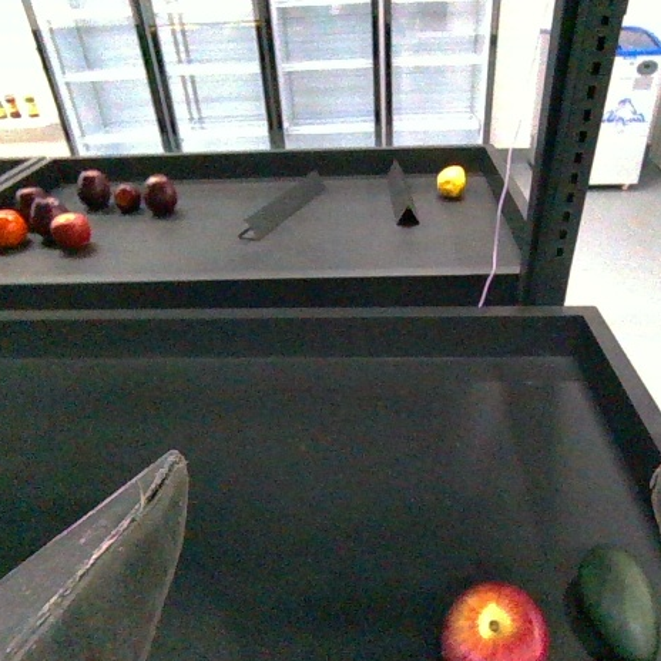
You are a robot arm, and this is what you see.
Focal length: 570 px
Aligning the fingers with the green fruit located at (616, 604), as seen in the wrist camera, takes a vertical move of 33.6 cm down.
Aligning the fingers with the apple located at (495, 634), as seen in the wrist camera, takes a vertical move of 31.9 cm down.
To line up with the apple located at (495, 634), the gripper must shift right.
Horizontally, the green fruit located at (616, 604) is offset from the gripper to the right.
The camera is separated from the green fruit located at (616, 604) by 45.3 cm.
